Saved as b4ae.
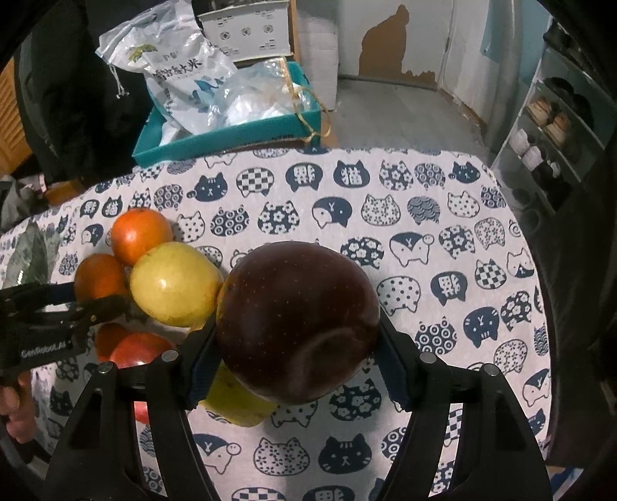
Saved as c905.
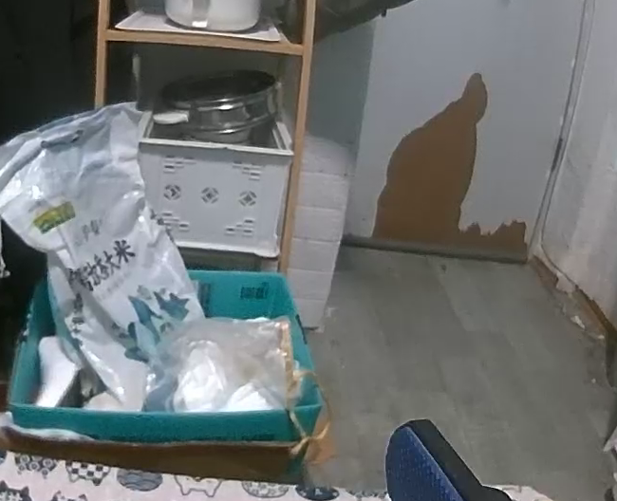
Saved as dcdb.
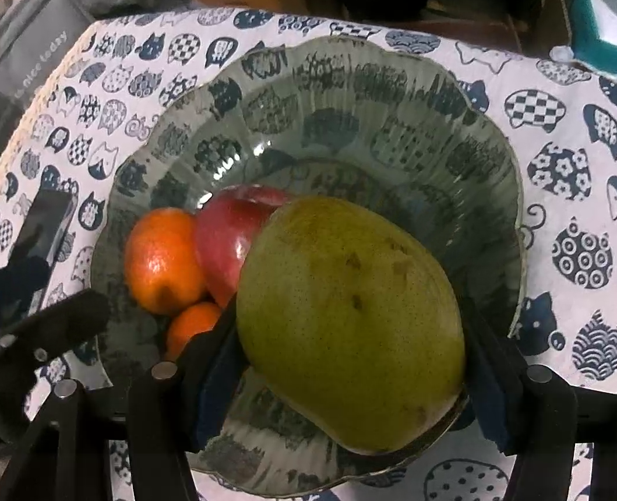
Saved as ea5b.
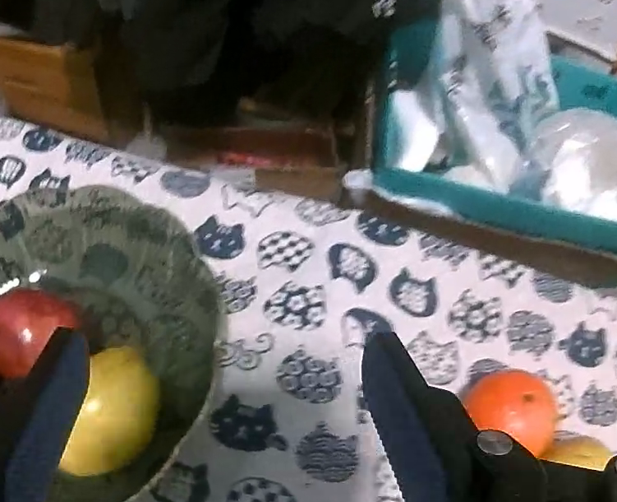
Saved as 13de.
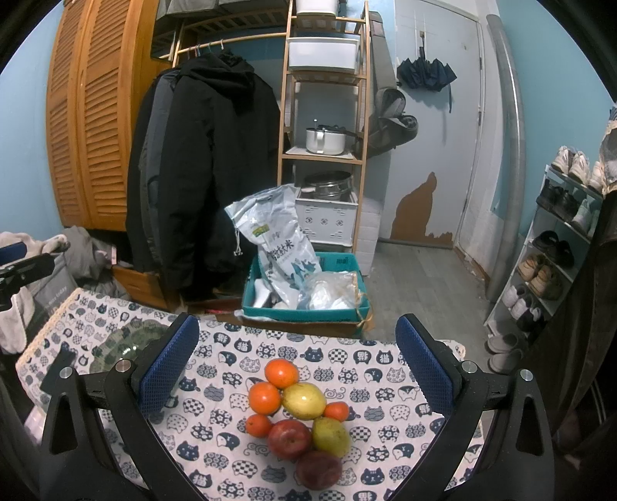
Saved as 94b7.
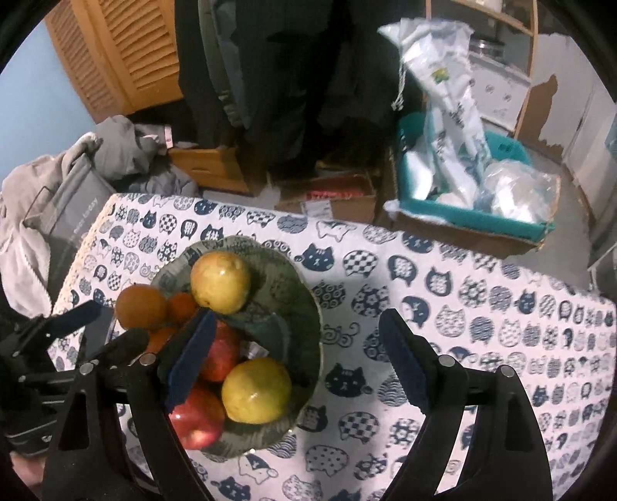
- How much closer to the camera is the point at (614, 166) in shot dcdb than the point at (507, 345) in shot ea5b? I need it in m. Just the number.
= 0.200
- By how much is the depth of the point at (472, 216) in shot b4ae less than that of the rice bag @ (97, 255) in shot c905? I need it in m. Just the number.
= 0.447
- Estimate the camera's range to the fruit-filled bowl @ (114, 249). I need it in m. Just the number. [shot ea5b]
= 0.370
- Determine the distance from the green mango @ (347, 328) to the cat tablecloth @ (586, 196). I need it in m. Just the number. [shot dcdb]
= 0.163
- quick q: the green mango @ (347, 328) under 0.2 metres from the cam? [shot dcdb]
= yes
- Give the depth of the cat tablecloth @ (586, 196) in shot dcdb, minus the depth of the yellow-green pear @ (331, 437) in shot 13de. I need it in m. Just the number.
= -0.127
